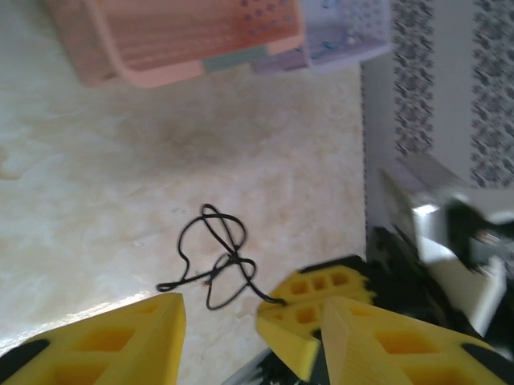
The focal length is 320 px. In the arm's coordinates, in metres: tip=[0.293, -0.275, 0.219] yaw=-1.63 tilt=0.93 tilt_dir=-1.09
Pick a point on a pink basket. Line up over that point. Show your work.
Pink basket: at (154, 43)
Where the gripper would land: (41, 235)
Gap right in the picture ≈ 0.088 m
Gap up in the picture ≈ 0.166 m
Picture right, in the arm's axes = (cos(yaw), sin(yaw)) = (cos(-1.63), sin(-1.63)) = (-0.059, -0.998)
Picture up, in the arm's axes = (-sin(yaw), cos(yaw)) = (0.998, -0.059)
Move = gap right × picture right + gap up × picture up = 0.088 × (-0.059, -0.998) + 0.166 × (0.998, -0.059) = (0.160, -0.098) m
Goal = tip + move = (0.293, -0.275) + (0.160, -0.098) = (0.453, -0.373) m
Length of the move = √(0.160² + (-0.098)²) = 0.188 m
Lined up before the move (within 0.02 m)? 0.188 ≥ 0.02, so no
